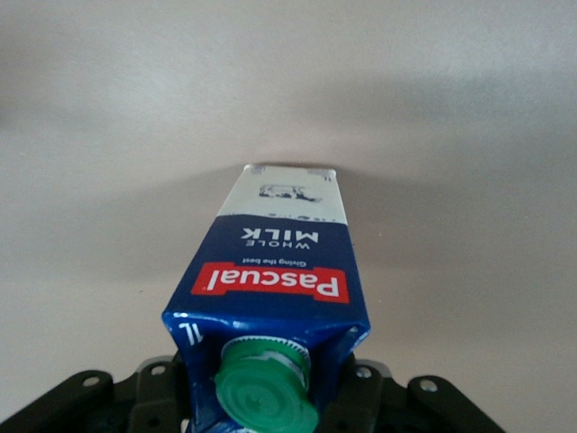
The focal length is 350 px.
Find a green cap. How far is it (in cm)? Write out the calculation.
Position in the image: (263, 378)
Opposite edges: (216, 384), (307, 384)
Size in the image = 307 - 216 = 91 px
Physical size ≈ 2.9 cm
Depth = focal length * physical size / size in the image = 350 * 2.9 / 91 = 11.2 cm
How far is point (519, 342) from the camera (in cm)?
37.2
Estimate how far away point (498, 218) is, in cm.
32.2
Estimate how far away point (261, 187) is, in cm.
22.2
